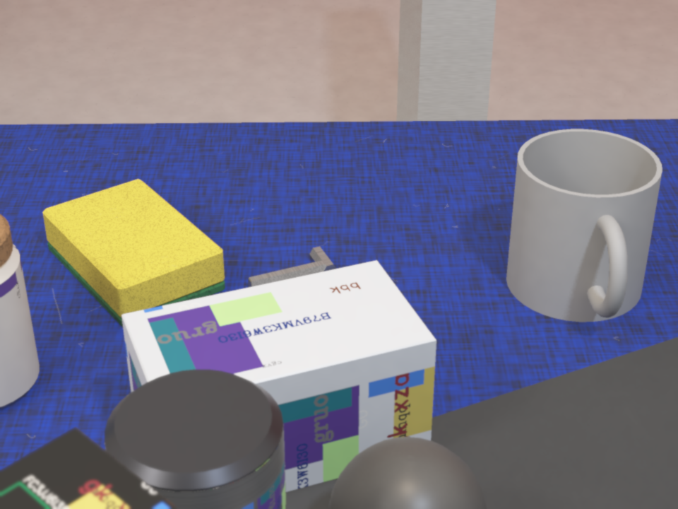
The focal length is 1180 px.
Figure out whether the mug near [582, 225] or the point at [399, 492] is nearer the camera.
In the depth comparison of the point at [399, 492] and the mug near [582, 225], the closer one is the point at [399, 492].
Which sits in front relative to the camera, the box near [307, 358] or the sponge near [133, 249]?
Depth-wise, of the box near [307, 358] and the sponge near [133, 249], the nearer is the box.
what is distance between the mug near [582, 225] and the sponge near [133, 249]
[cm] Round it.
In the real scene, the mug near [582, 225] and the sponge near [133, 249] are separated by 26 centimeters, point to point.
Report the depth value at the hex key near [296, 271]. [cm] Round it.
Along the camera's viewing axis, the hex key near [296, 271] is 73 centimeters out.
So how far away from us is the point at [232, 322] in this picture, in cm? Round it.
The distance from the camera to the point at [232, 322] comes out to 57 centimeters.
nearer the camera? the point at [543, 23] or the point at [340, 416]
Of the point at [543, 23] and the point at [340, 416], the camera is closer to the point at [340, 416].
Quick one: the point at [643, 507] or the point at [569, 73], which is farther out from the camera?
Seen from the camera, of the point at [569, 73] and the point at [643, 507] the further one is the point at [569, 73].
